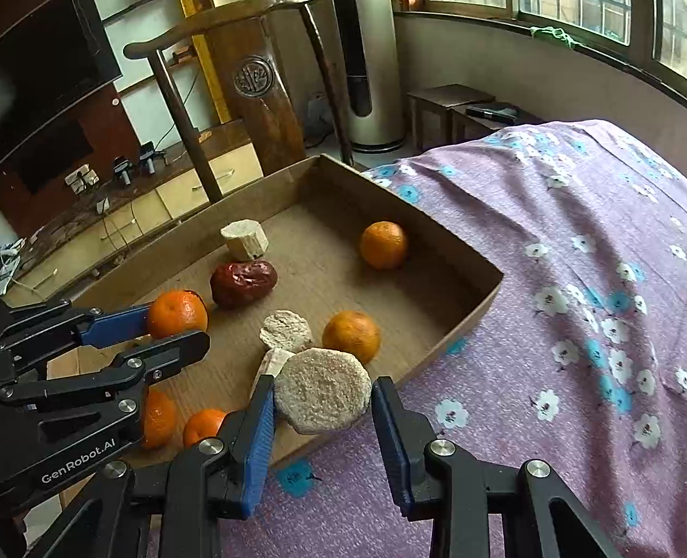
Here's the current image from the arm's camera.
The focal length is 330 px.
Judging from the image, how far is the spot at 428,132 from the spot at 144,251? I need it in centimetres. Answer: 156.9 cm
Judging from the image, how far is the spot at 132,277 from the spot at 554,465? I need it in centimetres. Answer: 34.9 cm
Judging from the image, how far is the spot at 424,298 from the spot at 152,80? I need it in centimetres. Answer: 199.9 cm
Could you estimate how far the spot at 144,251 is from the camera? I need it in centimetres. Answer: 24.4 cm
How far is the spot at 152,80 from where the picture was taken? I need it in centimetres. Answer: 138.3 cm
